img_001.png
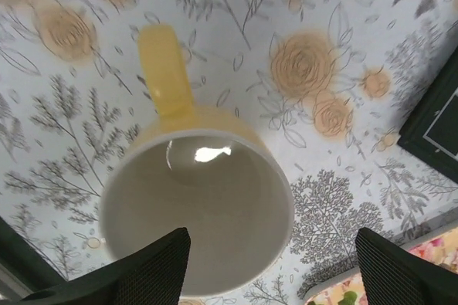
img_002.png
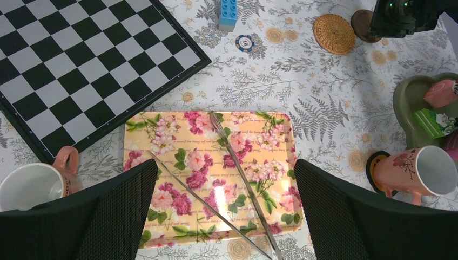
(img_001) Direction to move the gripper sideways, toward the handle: left.
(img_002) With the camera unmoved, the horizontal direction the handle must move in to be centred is right.
